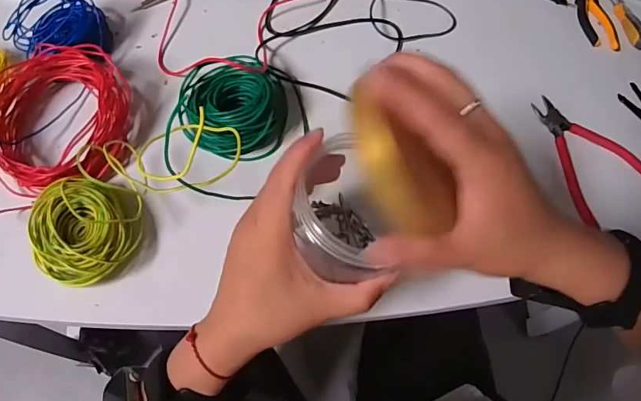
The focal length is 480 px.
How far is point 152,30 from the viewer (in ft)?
1.51

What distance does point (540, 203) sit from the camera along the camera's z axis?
0.752 ft

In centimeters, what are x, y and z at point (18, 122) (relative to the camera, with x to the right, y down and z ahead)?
(-29.7, -7.0, 39.5)

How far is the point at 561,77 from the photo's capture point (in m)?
0.47

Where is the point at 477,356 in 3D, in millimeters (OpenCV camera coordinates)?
(226, 226, 631)

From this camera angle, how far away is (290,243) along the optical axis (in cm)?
27.3

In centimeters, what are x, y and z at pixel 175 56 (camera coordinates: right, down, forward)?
(-14.6, -14.5, 45.0)

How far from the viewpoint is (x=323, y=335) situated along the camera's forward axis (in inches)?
42.48

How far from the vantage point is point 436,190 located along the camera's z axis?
21.6cm

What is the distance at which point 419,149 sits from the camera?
20.8cm

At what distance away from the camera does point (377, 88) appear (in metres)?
0.19

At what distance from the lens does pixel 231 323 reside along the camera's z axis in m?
0.28
